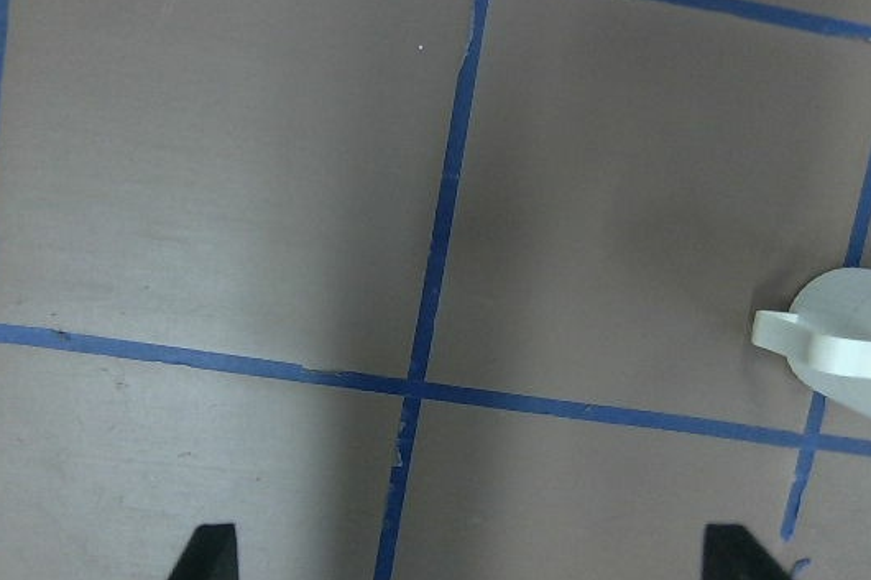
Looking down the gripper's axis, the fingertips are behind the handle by 237 mm.
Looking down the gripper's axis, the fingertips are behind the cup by 218 mm.
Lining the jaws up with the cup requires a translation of 206 mm right and 0 mm up.
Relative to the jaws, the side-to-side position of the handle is 180 mm right.
